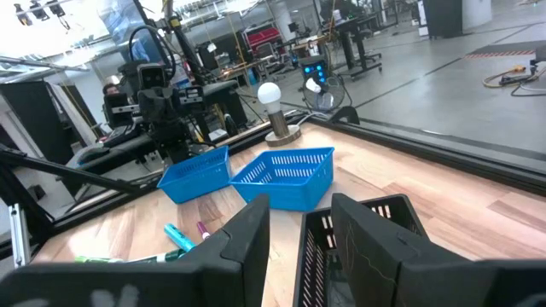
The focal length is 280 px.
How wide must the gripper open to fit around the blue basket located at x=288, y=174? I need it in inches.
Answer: ~6.5 in
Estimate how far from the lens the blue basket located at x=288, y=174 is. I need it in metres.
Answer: ~0.515 m
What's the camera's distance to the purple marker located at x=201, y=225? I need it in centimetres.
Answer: ~46.2 cm
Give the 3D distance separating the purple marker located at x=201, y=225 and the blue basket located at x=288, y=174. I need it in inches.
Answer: ~7.0 in
